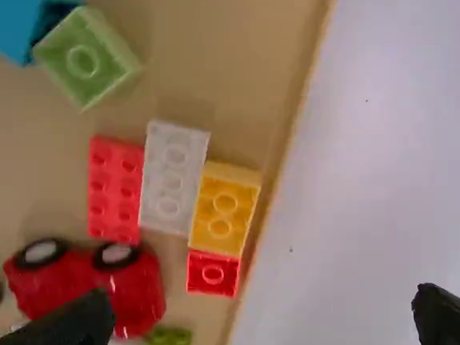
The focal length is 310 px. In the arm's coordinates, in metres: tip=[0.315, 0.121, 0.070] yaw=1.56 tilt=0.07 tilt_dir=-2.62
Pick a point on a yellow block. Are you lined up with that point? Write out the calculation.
Yellow block: at (221, 206)
Spot straight below the gripper: (269, 186)
Offset right in the picture ≈ -0.024 m
Offset up in the picture ≈ -0.001 m
Picture right, in the arm's axes = (cos(yaw), sin(yaw)) = (cos(1.56), sin(1.56)) = (0.011, 1.000)
Picture up, in the arm's axes = (-sin(yaw), cos(yaw)) = (-1.000, 0.011)
Move = offset right × picture right + offset up × picture up = -0.024 × (0.011, 1.000) + (-0.001) × (-1.000, 0.011) = (0.001, -0.024) m
New position = tip + move = (0.315, 0.121) + (0.001, -0.024) = (0.316, 0.097) m
Length of the move = √(0.001² + (-0.024)²) = 0.024 m
Lined up (within 0.02 m)? 0.024 ≥ 0.02, so no
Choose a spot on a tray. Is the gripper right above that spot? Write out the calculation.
Tray: at (241, 114)
Spot straight below the gripper: (269, 186)
Offset right in the picture ≈ -0.014 m
Offset up in the picture ≈ 0.042 m
Picture right, in the arm's axes = (cos(yaw), sin(yaw)) = (cos(1.56), sin(1.56)) = (0.011, 1.000)
Picture up, in the arm's axes = (-sin(yaw), cos(yaw)) = (-1.000, 0.011)
Move = offset right × picture right + offset up × picture up = -0.014 × (0.011, 1.000) + 0.042 × (-1.000, 0.011) = (-0.042, -0.014) m
New position = tip + move = (0.315, 0.121) + (-0.042, -0.014) = (0.273, 0.107) m
Length of the move = √((-0.042)² + (-0.014)²) = 0.044 m
Lined up (within 0.02 m)? 0.044 ≥ 0.02, so no
